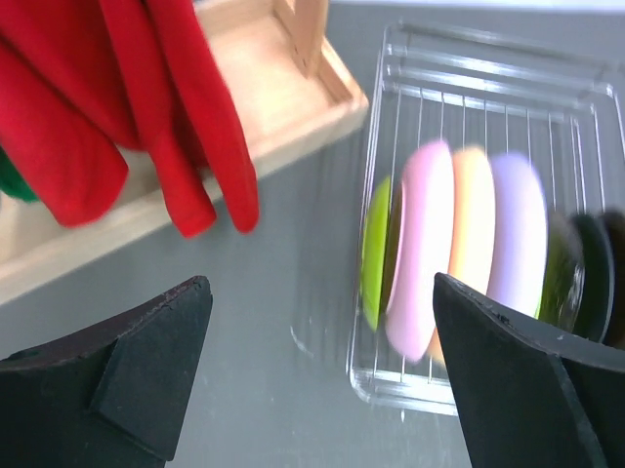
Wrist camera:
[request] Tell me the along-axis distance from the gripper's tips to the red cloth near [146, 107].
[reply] That'd be 0.109 m.
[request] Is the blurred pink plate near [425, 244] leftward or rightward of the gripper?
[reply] Hmm, right.
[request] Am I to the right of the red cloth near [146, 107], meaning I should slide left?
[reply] yes
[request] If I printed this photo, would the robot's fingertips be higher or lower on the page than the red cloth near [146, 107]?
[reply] The robot's fingertips are lower in the photo.
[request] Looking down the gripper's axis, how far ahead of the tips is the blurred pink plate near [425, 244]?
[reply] About 0.085 m along the axis.
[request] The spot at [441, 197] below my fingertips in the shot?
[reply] No.
